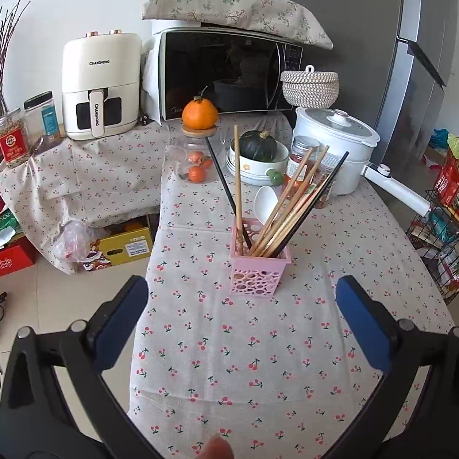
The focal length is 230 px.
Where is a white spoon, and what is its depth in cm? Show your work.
Pixel: (267, 203)
Edge pixels: (255, 217), (272, 188)
Size in the image = sqrt((272 - 255)^2 + (217 - 188)^2) = 34 px
Real size ≈ 4.7 cm
Distance = focal length * real size / size in the image = 230 * 4.7 / 34 = 31.8 cm
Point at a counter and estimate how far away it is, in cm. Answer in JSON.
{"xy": [251, 349], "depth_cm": 26.8}
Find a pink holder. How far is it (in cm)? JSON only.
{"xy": [259, 269], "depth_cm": 28.6}
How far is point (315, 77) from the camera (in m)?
0.466
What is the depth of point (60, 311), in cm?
49.6
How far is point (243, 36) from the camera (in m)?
0.466
